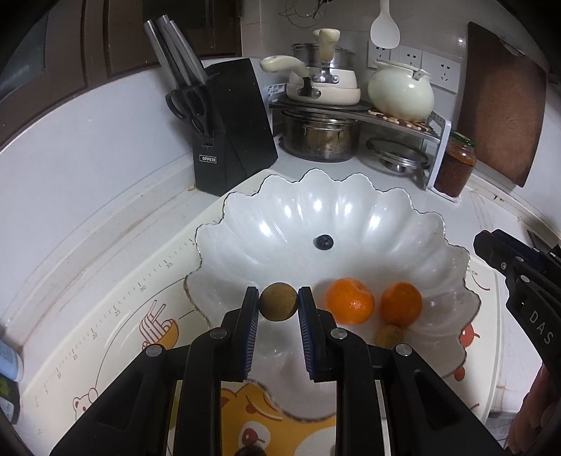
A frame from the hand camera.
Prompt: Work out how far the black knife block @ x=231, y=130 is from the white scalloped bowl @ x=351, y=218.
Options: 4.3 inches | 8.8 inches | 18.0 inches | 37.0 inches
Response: 8.8 inches

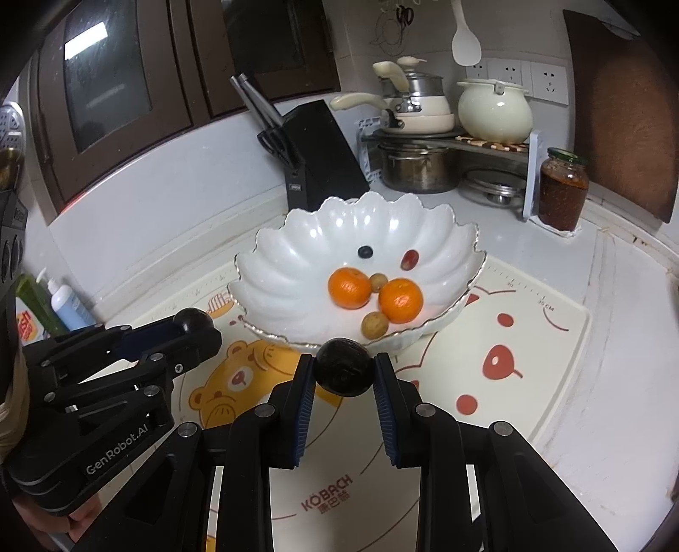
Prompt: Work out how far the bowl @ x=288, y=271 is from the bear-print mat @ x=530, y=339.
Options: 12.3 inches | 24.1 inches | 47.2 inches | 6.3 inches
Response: 12.3 inches

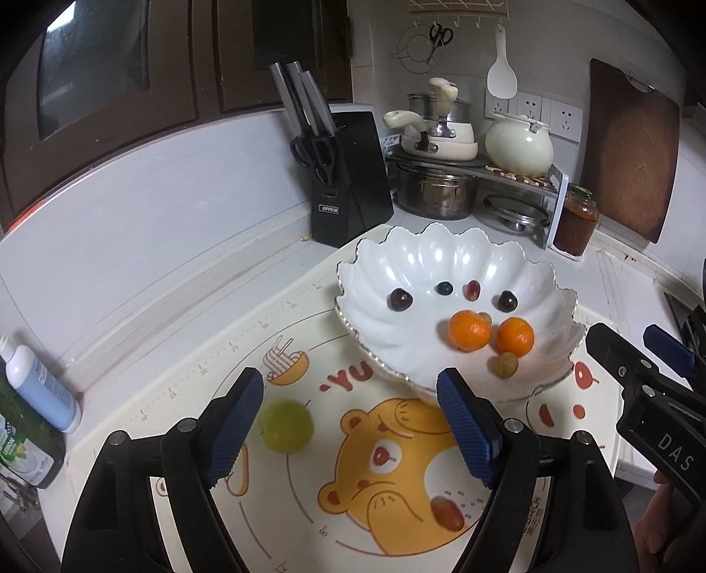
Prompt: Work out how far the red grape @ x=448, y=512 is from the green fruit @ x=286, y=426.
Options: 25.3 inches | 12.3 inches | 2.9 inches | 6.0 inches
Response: 6.0 inches

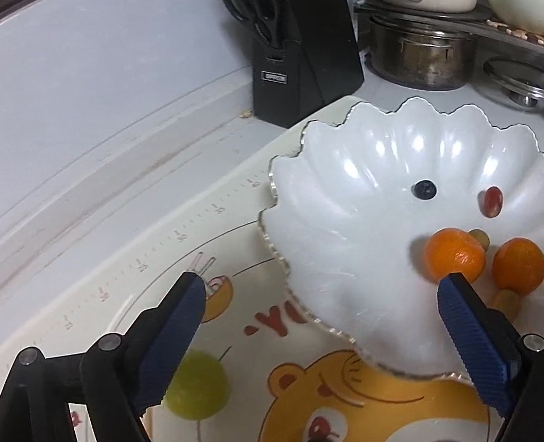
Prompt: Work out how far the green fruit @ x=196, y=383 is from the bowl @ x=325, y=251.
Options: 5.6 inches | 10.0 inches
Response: 5.6 inches

